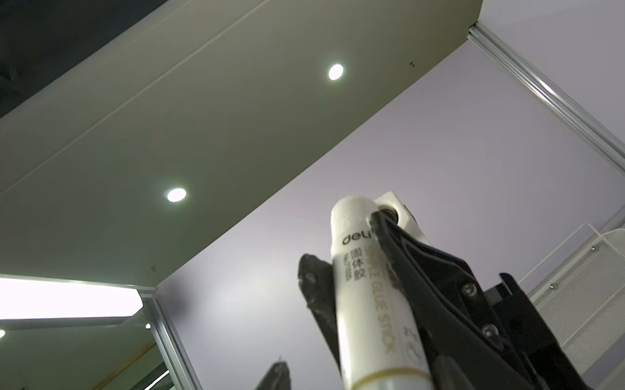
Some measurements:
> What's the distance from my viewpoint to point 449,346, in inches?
I'd estimate 4.2 inches.
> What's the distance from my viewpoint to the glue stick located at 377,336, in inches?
I'd estimate 3.4 inches.
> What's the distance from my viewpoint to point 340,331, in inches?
I'd estimate 3.9 inches.
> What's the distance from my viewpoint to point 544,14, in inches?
I'd estimate 23.8 inches.
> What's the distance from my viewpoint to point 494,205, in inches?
I'd estimate 26.7 inches.
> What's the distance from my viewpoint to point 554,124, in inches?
I'd estimate 27.2 inches.
